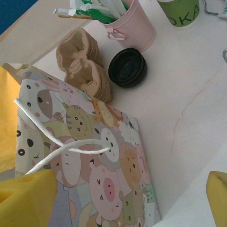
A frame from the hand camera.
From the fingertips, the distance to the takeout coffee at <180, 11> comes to 0.374 m.
